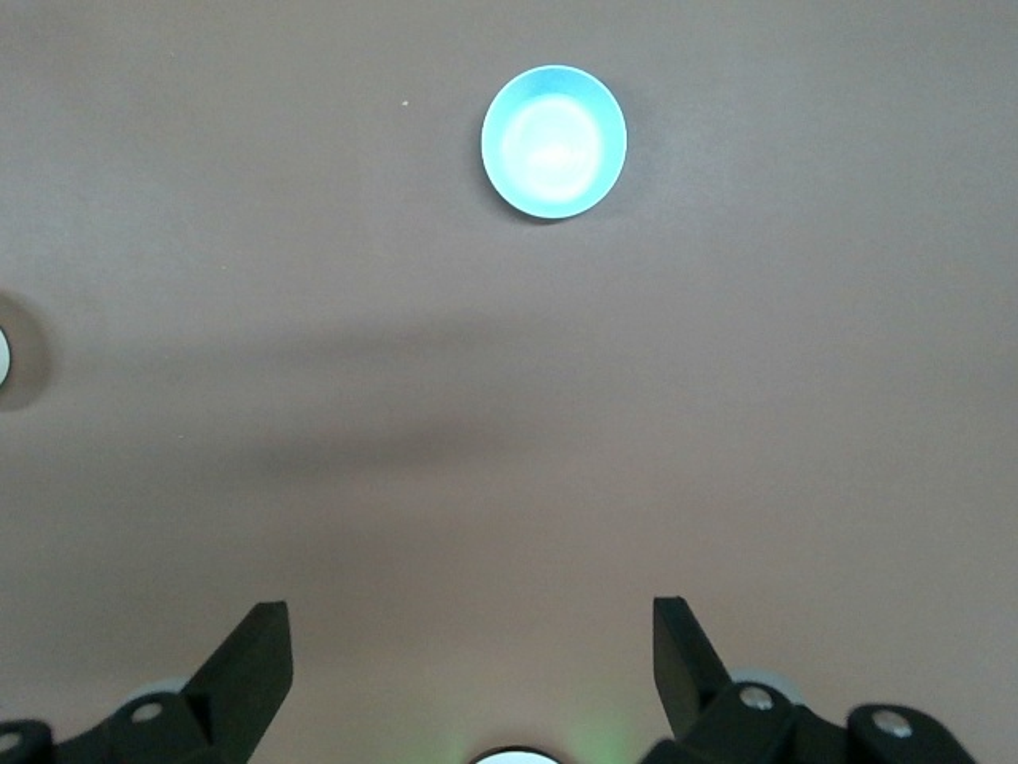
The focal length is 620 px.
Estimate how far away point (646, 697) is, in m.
0.66
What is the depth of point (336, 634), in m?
0.65
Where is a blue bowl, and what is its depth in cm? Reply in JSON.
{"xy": [552, 134], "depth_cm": 54.7}
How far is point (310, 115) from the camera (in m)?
0.55
